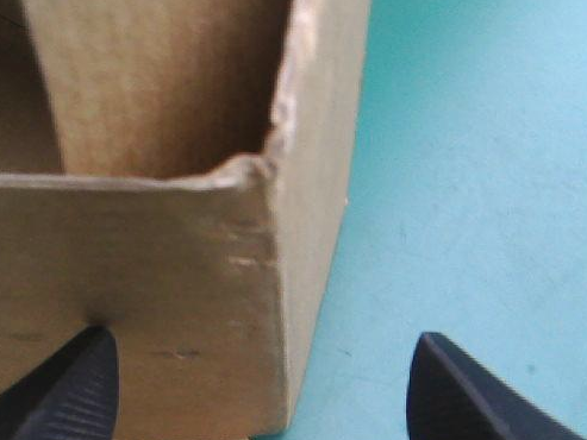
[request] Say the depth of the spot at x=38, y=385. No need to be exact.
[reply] 9 centimeters.
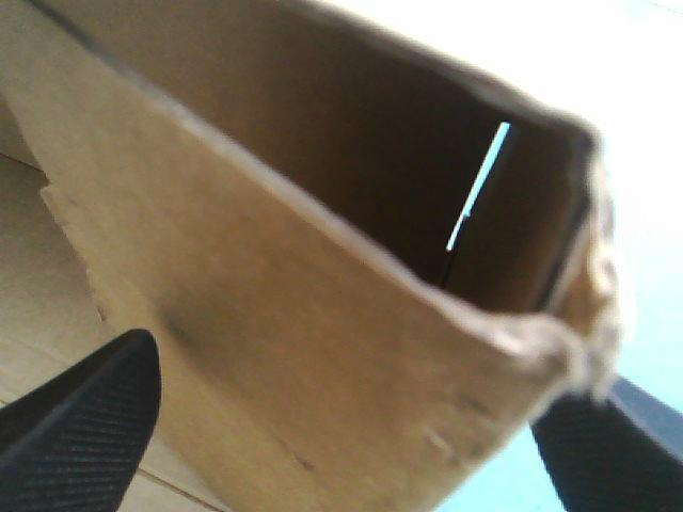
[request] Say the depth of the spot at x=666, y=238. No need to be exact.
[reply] 28 centimeters.
